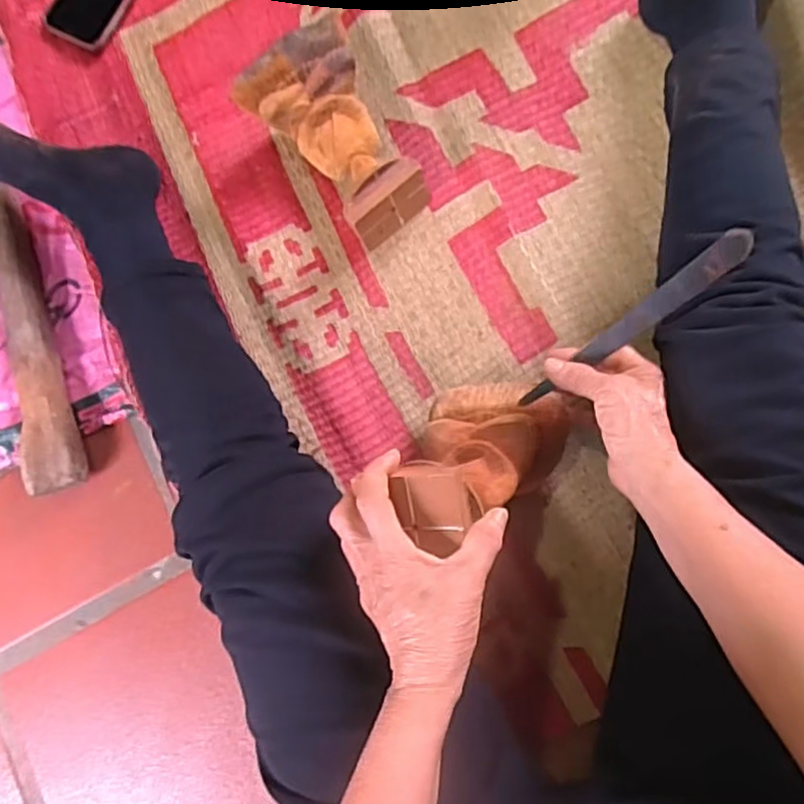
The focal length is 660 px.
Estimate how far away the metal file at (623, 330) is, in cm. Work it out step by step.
Edge pixels: (529, 404), (747, 229)
Physical span ≈ 20.6 cm
Apparent span = sqrt((747 - 529)^2 + (404 - 229)^2) = 280 px
Depth = focal length * physical span / apparent span = 660 * 20.6 / 280 = 48.6 cm
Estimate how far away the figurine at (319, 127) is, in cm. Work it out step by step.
Edge pixels: (276, 41), (424, 208)
Physical span ≈ 20.4 cm
Apparent span = sqrt((424 - 276)^2 + (208 - 41)^2) = 223 px
Depth = focal length * physical span / apparent span = 660 * 20.4 / 223 = 60.4 cm
